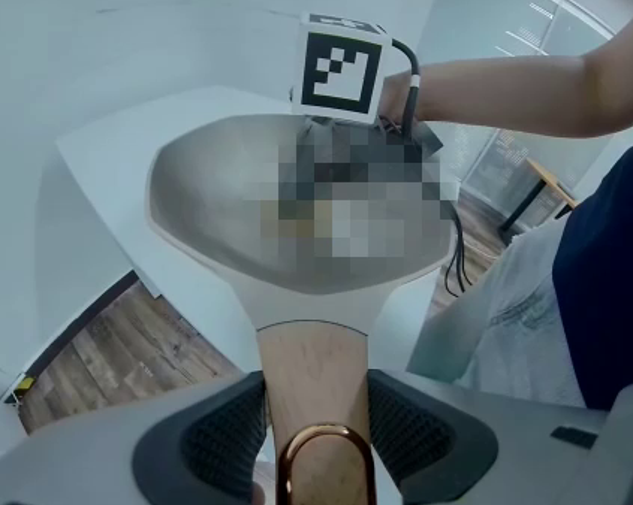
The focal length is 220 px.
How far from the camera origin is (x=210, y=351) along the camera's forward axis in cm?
82.0

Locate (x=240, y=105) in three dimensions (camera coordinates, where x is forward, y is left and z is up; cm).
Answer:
(61.3, 23.0, 45.4)

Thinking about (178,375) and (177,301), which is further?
(178,375)

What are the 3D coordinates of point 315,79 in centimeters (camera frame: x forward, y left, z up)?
(14.5, 0.1, 12.7)

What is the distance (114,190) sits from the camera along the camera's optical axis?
282 millimetres

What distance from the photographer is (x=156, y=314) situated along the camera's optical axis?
858 millimetres

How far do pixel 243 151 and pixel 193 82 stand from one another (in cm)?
82.9

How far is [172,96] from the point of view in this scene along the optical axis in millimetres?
621

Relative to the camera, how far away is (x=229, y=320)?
0.204m

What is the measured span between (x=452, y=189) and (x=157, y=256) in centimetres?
57.6

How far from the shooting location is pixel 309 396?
0.078 meters

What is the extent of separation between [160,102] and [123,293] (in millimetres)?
854

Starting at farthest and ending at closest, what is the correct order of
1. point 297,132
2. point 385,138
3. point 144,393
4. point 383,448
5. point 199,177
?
point 144,393, point 297,132, point 199,177, point 385,138, point 383,448

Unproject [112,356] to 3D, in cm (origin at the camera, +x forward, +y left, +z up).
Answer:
(69.9, 86.1, -42.4)

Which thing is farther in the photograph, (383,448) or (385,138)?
(385,138)

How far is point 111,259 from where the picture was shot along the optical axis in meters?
0.782

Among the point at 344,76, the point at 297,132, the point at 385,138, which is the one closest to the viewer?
the point at 344,76

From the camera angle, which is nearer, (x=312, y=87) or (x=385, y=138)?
(x=312, y=87)

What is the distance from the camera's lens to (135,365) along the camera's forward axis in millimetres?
708

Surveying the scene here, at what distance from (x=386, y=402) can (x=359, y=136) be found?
8.15 inches

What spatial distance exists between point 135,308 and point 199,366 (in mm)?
424

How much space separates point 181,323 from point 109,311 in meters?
0.378

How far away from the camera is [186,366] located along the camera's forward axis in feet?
2.496
